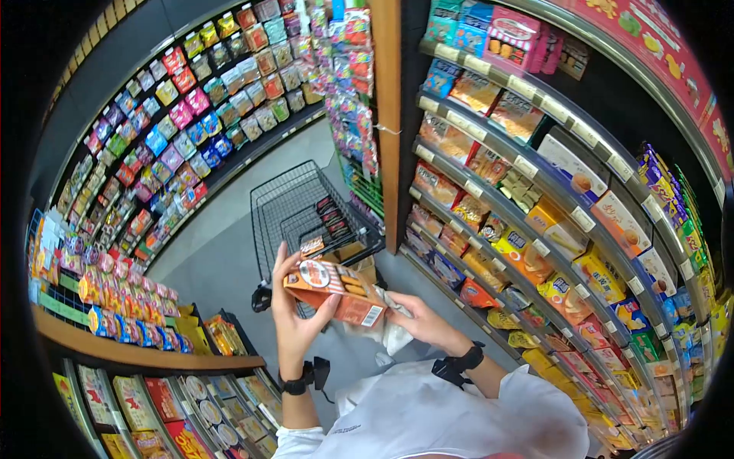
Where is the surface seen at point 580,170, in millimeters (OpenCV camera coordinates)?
(466, -152, 396)

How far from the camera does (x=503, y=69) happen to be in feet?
1.266

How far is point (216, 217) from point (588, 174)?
8.025 feet

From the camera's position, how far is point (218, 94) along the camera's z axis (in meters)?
1.394

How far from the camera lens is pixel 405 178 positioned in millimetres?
981

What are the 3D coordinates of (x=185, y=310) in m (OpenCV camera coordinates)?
(-1.128, 0.432, 0.932)

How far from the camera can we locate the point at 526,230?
664mm

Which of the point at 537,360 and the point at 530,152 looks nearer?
the point at 530,152

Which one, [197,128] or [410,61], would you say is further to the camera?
[197,128]

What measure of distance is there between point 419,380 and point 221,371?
1.156 meters

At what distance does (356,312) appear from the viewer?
0.328 m

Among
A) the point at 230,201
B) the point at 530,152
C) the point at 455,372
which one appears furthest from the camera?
the point at 230,201

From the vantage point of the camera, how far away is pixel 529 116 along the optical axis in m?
0.456

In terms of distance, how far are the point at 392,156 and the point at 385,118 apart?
6.87 inches

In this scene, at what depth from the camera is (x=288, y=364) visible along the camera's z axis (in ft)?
0.982

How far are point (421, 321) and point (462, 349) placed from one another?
93 millimetres

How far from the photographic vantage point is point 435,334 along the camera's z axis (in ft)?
1.149

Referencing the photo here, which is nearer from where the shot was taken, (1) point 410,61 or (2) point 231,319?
(1) point 410,61

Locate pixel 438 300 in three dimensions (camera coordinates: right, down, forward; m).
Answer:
(0.392, 0.461, 1.590)

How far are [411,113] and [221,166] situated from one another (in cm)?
229.4

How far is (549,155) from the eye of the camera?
44.9 cm

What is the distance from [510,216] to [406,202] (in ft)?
1.785

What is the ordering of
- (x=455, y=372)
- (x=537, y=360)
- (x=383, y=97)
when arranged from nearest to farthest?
(x=455, y=372), (x=383, y=97), (x=537, y=360)
